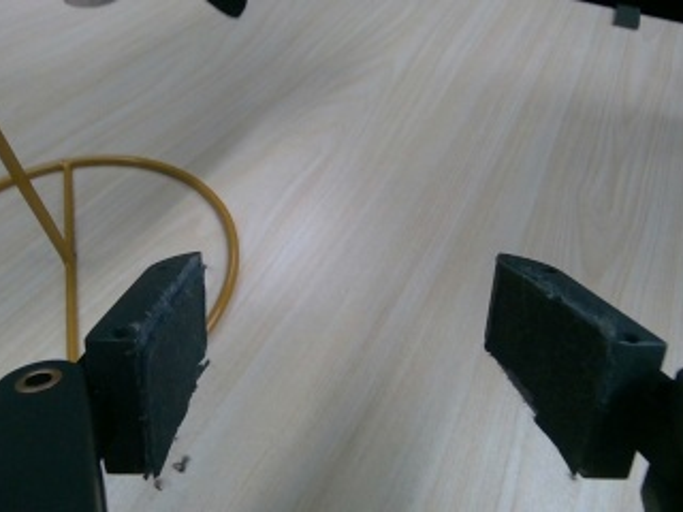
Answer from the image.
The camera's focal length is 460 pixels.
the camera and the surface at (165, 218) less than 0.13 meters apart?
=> no
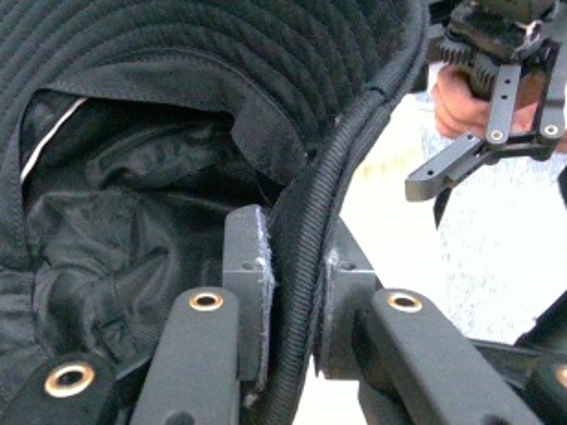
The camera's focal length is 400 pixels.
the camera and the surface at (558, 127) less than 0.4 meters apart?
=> yes
